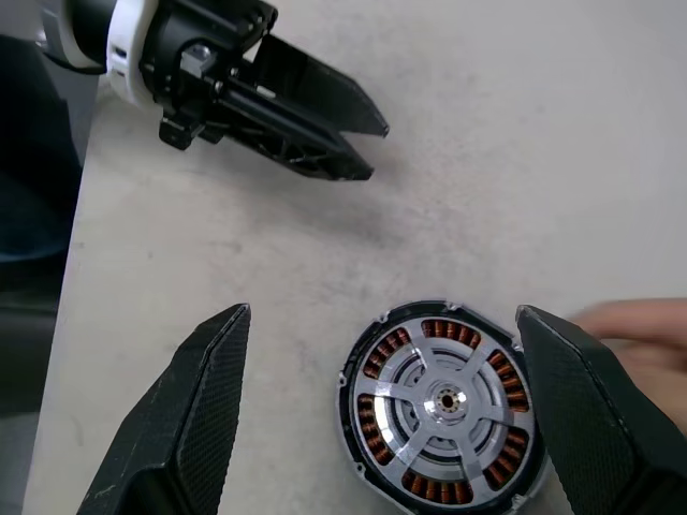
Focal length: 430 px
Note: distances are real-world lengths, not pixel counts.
| distance from the point at (230, 173) to the point at (418, 108) | 0.134 meters |
| lens-to-point at (374, 200) distance | 0.243 meters |
| range the point at (193, 307) to the point at (429, 359) | 0.112 meters |
| nearest pick (the point at (193, 307), the point at (418, 108)) | The point at (193, 307) |
